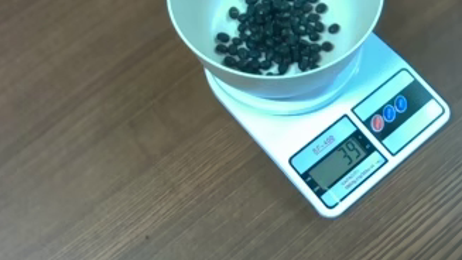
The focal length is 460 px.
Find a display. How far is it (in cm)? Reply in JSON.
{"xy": [349, 153], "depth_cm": 39.2}
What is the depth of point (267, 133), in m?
0.396
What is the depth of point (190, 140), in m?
0.420
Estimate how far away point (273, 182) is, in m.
0.404
